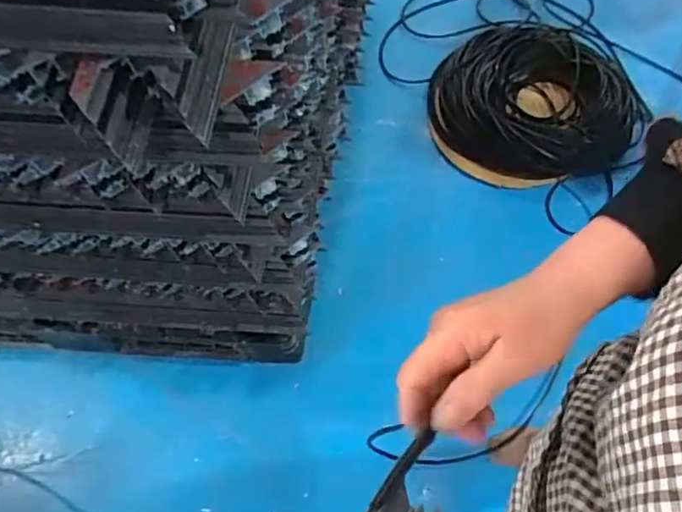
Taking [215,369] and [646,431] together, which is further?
[215,369]

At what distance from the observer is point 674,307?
0.247m

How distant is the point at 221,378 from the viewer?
132.0cm

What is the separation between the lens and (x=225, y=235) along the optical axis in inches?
35.94

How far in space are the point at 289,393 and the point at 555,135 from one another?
92.8 centimetres

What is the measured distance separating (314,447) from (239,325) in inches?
12.38

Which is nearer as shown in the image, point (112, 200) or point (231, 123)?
point (231, 123)

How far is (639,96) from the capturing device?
5.276 ft

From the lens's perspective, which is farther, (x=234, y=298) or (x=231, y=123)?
(x=234, y=298)

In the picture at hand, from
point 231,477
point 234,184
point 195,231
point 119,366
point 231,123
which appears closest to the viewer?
point 231,123

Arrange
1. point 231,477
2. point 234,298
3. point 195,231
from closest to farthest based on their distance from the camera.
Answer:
point 195,231, point 234,298, point 231,477

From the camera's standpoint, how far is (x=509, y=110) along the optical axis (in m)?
1.567

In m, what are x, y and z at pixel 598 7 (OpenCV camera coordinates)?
(0.795, -0.759, 1.756)

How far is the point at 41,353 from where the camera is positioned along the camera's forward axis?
4.708 ft

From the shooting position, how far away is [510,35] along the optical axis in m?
1.672

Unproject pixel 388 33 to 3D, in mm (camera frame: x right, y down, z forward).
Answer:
(160, -672, 1855)

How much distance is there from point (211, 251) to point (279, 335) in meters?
0.310

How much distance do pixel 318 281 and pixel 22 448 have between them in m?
0.727

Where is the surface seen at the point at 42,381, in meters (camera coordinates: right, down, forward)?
(-0.661, 0.293, 1.414)

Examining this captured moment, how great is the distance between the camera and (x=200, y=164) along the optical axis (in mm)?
805

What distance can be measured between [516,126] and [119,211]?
100.8 cm

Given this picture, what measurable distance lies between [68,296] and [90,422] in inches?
12.46

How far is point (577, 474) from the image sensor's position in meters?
0.321
